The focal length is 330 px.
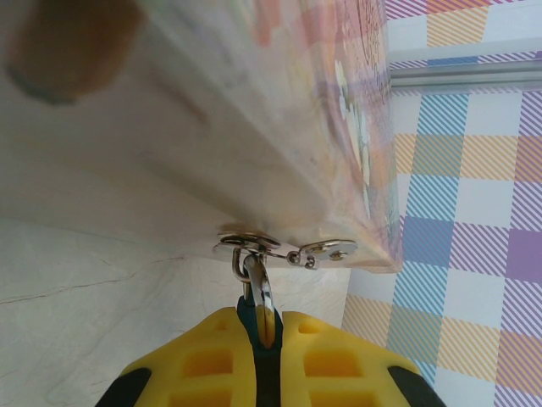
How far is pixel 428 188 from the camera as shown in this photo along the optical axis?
2.169 feet

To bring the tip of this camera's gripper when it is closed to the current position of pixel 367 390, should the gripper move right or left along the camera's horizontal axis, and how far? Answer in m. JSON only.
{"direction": "right", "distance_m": 0.017}

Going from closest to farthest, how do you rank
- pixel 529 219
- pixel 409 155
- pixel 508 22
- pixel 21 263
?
pixel 21 263
pixel 508 22
pixel 529 219
pixel 409 155

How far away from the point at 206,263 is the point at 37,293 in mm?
105

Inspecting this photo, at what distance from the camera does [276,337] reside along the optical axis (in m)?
0.076

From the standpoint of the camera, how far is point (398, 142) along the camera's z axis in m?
0.708

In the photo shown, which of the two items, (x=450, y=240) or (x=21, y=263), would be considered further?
(x=450, y=240)

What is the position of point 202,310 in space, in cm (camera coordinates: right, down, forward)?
(-4.2, 7.1, 22.2)

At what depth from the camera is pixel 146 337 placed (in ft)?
0.587

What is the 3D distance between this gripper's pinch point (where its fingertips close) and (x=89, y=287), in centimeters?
9.4

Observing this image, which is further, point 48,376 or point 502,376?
point 502,376

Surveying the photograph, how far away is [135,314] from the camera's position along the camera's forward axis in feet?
0.557

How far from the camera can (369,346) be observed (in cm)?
7.0

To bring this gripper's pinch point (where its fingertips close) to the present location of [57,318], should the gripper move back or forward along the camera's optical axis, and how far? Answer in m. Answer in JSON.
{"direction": "forward", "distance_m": 0.041}

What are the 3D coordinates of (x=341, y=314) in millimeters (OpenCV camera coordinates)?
(135, 195, 592)

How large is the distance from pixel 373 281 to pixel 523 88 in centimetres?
46.6

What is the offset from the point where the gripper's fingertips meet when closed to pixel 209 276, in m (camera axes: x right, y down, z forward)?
(-0.039, 0.013, 0.132)

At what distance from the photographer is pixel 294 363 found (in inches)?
2.55

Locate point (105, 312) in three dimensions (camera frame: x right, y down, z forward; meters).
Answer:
(-0.075, 0.050, 0.154)

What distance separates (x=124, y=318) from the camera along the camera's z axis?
0.164 metres

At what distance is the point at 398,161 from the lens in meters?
0.698

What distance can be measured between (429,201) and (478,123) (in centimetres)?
18.1

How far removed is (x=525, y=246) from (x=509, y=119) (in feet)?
0.788

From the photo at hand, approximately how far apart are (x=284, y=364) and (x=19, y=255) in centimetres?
10.8

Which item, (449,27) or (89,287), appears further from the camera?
(449,27)

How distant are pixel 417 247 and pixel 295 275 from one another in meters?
0.383

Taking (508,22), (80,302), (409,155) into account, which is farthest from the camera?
(409,155)
